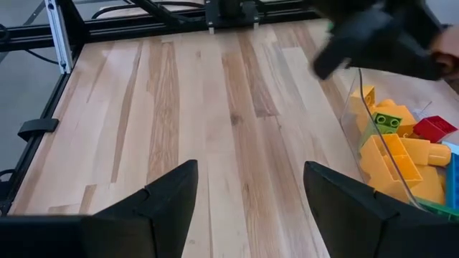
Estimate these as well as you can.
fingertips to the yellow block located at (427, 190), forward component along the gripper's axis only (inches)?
5.3 inches
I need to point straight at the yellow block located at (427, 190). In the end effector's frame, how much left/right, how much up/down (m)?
right 0.223 metres / down 0.106 metres
